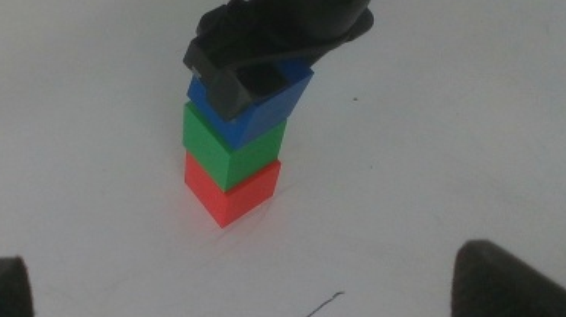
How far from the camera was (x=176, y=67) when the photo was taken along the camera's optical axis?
612 millimetres

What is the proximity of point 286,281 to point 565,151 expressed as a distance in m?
0.268

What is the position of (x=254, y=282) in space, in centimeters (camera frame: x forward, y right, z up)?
(50.9, -2.1, -9.1)

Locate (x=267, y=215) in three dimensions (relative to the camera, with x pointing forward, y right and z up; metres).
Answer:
(0.540, -0.012, -0.045)

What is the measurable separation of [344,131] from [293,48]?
239mm

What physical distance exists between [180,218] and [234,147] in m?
0.120

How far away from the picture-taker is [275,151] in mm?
484

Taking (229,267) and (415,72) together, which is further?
(415,72)

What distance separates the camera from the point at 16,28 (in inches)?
24.19

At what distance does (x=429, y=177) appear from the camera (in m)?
0.573

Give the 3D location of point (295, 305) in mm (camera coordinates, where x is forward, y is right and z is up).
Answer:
(503, 8, -106)

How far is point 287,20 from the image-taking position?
0.349 metres

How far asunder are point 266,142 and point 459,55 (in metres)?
0.269

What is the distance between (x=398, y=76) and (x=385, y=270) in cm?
19.0

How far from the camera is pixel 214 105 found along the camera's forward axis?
40.0 cm

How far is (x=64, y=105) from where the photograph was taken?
0.576 metres

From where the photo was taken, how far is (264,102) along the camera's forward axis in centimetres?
38.7

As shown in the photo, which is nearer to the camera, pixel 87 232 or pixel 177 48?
pixel 87 232

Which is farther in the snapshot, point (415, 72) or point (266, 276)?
point (415, 72)

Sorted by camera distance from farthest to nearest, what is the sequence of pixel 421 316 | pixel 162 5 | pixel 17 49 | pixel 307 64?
pixel 162 5
pixel 17 49
pixel 421 316
pixel 307 64

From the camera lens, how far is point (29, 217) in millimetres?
518

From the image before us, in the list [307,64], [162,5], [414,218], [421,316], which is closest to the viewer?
[307,64]

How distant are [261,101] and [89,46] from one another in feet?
0.955
